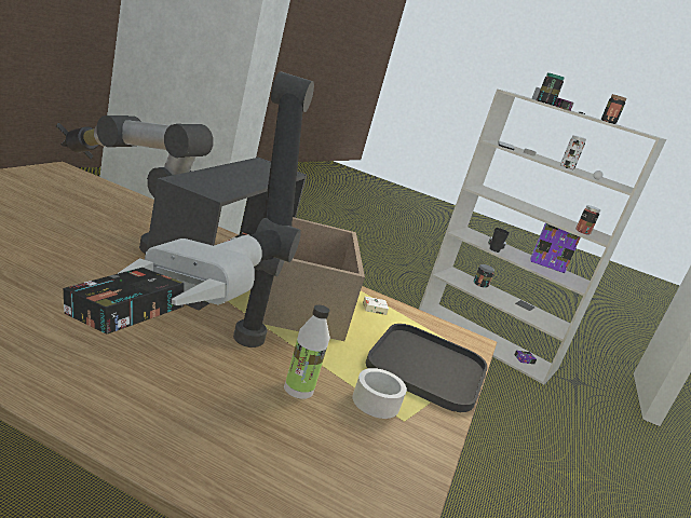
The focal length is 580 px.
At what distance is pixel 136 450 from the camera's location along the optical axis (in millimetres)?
879

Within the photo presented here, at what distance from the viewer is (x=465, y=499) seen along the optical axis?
6.190 feet

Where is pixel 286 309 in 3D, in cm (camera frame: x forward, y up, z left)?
(132.0, -11.4, 13.4)

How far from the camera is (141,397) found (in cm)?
99.1

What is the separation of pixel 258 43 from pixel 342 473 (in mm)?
2256

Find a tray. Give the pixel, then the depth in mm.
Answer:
[430,366], 1354 mm

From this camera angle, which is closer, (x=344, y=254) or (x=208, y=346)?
(x=208, y=346)

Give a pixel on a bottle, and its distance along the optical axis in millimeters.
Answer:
(308, 355), 1075 millimeters

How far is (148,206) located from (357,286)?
0.85 meters

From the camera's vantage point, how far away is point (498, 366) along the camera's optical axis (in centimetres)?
281.3

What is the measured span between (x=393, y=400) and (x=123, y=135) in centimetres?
95.1

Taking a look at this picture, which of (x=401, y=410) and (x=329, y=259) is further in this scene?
(x=329, y=259)

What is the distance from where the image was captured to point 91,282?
1.988 ft

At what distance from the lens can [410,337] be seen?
1.46m

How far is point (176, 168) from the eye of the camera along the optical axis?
1.42 m

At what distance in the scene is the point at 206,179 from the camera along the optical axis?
134.1 centimetres

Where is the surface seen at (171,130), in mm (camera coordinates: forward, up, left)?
(1382, 307, 416)

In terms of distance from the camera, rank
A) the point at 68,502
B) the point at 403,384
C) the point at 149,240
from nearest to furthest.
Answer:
the point at 403,384 → the point at 149,240 → the point at 68,502

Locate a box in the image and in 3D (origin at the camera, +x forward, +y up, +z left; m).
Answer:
(375, 305), at (1.537, -0.125, -0.079)

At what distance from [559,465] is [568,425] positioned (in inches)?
12.80
